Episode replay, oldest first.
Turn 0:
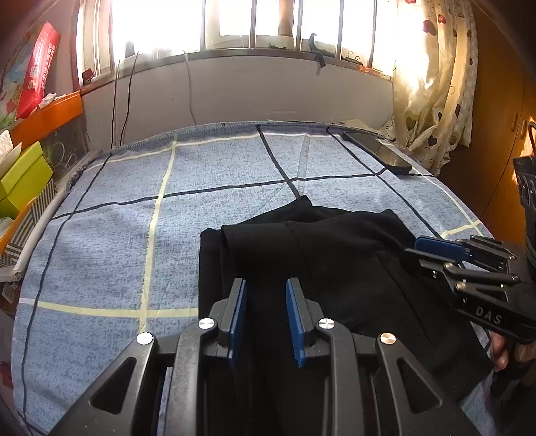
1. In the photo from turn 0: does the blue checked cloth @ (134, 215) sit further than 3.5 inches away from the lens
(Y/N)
Y
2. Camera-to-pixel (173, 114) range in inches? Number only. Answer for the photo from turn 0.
19.0
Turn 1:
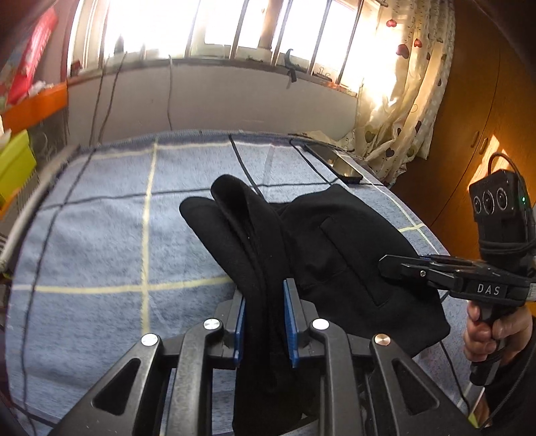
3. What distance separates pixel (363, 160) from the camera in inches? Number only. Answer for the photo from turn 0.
13.0
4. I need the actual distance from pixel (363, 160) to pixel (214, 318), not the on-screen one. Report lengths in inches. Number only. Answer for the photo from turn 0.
14.3
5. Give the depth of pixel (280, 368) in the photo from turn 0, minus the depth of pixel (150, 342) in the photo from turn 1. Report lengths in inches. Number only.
1.3
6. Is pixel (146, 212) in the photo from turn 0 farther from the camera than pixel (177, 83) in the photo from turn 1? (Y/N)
N
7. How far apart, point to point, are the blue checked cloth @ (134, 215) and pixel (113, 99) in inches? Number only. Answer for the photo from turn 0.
19.2
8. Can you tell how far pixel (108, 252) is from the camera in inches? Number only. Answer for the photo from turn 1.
7.2
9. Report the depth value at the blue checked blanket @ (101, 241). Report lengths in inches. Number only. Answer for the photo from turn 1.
7.5
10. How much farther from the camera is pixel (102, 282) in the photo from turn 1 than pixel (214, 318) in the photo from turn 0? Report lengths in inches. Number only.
3.1
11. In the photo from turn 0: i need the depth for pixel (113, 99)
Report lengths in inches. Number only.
15.0
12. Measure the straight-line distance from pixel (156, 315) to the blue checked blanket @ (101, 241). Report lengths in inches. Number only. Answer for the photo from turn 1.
4.7
